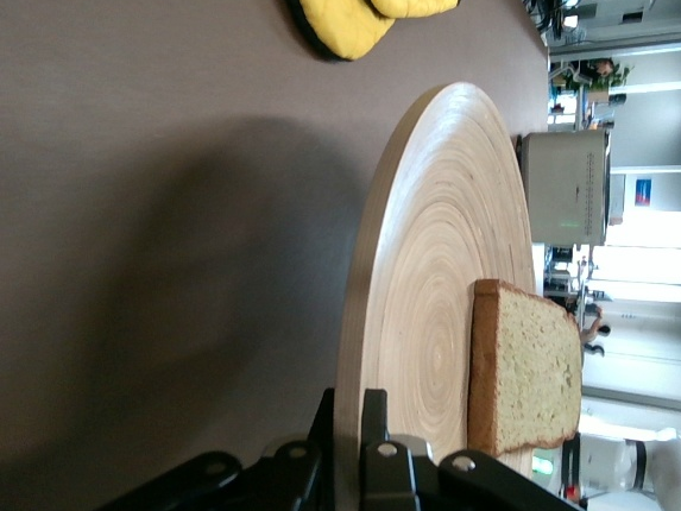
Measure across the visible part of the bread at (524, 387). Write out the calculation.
Real size ≈ 11.0 cm
Endpoints: (522, 449), (529, 294)
Size in the image = √((529 − 522)² + (449 − 294)²) = 155 px
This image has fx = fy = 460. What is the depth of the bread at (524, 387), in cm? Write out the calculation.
Distance = focal length × real size ÷ size in the image = 460 × 11.0 ÷ 155 = 32.6 cm
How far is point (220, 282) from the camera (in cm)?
20.9
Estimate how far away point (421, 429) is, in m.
0.237
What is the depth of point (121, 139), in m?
0.162
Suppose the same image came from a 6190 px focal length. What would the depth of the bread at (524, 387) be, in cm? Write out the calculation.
Distance = focal length × real size ÷ size in the image = 6190 × 11.0 ÷ 155 = 439.3 cm
